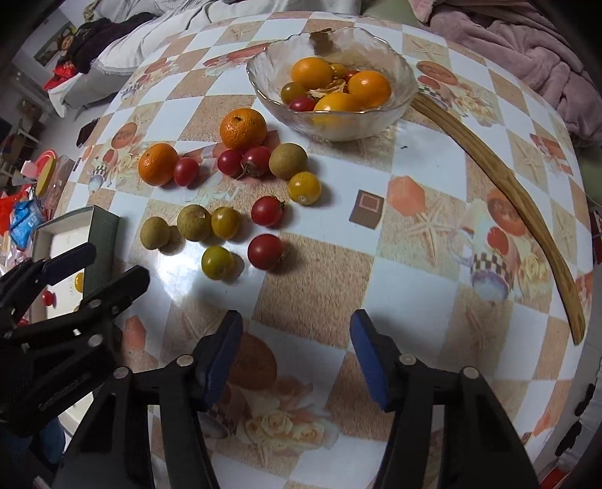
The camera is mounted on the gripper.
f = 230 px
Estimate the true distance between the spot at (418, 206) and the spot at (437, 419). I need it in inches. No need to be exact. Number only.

6

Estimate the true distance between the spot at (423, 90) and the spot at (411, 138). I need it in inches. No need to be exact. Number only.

3

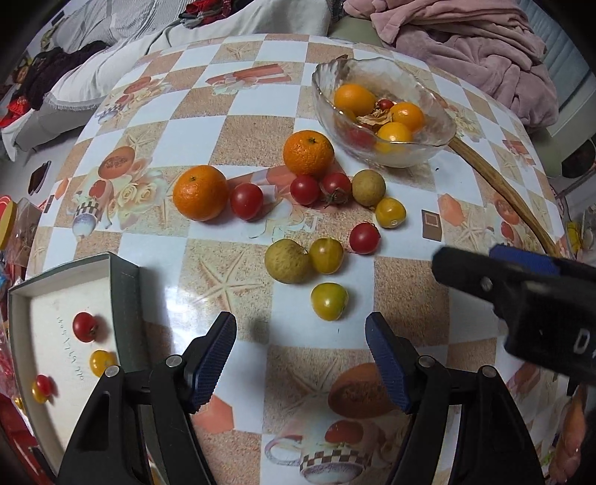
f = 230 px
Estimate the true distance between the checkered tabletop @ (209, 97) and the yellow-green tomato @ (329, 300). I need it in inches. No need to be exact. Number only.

9

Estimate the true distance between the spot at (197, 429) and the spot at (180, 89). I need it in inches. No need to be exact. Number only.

13

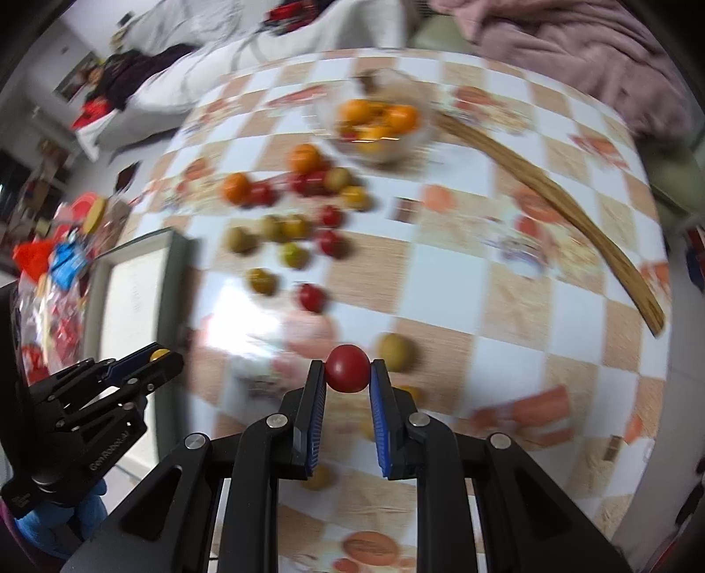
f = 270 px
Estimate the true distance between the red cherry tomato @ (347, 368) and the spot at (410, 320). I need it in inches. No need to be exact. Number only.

4

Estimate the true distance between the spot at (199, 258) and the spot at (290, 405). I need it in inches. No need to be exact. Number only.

10

